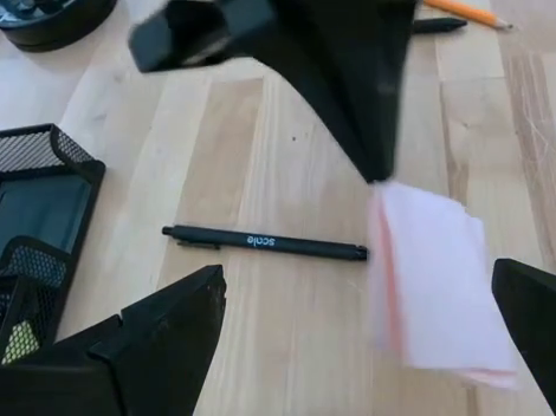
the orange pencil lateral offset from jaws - Right by 5 inches
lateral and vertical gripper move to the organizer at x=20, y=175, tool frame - Left by 10 inches, down by 1 inch
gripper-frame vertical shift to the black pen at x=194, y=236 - Down by 2 inches
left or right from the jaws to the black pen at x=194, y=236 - Left
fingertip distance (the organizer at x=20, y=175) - 13 inches
